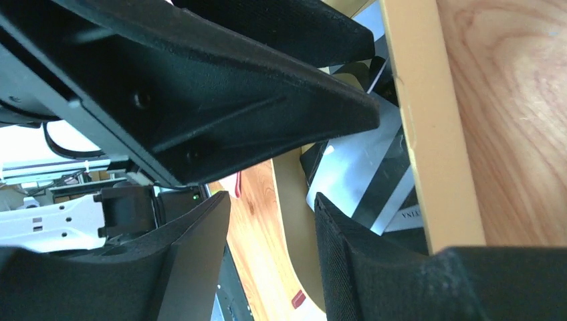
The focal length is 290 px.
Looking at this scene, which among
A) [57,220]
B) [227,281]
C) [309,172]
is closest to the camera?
[309,172]

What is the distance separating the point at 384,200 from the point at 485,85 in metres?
0.063

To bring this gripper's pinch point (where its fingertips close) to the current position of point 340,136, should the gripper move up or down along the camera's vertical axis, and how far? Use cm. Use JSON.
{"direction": "up", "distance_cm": 2.8}

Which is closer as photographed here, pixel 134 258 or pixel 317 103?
pixel 134 258

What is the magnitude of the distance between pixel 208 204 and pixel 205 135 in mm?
31

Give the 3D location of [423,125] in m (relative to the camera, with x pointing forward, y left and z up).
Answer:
(0.098, -0.049, 0.012)

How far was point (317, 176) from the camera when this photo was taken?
0.176m

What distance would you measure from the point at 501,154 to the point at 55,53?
150 mm

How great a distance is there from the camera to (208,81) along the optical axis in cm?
8.7

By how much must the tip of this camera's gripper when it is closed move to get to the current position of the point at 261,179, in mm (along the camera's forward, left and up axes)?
(146, 14, -2)

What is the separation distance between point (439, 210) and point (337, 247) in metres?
0.042

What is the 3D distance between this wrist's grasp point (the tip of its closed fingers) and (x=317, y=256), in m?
0.060

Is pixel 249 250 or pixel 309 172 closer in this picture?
pixel 309 172

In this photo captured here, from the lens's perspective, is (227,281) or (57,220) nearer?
(57,220)

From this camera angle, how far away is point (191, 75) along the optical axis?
86 mm

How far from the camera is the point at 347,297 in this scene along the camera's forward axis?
0.070 metres

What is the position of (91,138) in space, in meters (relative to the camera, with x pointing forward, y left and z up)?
(0.099, 0.066, 0.007)

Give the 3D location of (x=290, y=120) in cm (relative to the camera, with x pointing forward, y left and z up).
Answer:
(9.9, -0.3, 1.3)

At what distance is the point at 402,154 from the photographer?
0.408 feet

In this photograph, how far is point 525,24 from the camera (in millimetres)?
101

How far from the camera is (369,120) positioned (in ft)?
0.324

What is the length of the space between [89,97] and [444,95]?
11.7cm

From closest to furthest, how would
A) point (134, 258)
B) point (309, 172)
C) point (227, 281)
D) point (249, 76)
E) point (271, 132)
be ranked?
point (134, 258), point (249, 76), point (271, 132), point (309, 172), point (227, 281)

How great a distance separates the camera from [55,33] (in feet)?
0.228

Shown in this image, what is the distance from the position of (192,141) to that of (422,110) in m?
0.084

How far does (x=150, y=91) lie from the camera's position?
93 mm

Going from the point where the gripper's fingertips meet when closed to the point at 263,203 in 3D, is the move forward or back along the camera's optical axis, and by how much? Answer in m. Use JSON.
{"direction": "forward", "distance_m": 0.147}
